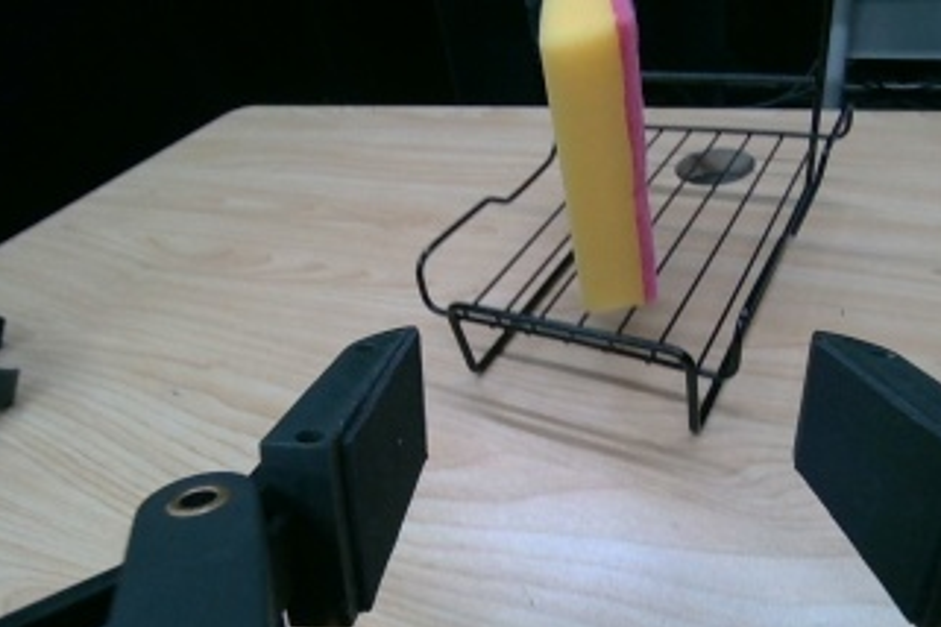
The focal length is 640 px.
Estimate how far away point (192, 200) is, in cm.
52.9
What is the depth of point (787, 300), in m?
0.30
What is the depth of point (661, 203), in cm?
38.8
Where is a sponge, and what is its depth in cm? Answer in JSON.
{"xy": [587, 33], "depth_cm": 19.3}
